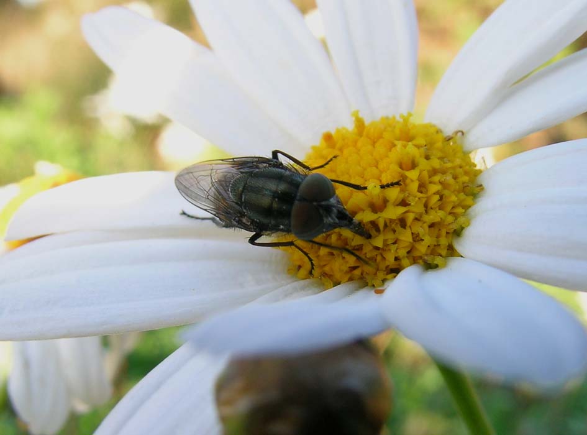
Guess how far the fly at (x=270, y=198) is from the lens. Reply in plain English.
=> About 4.8 cm from the camera.
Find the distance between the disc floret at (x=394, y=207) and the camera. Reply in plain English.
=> That's 4.7 cm.
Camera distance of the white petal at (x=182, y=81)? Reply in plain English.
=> About 5.6 cm from the camera.
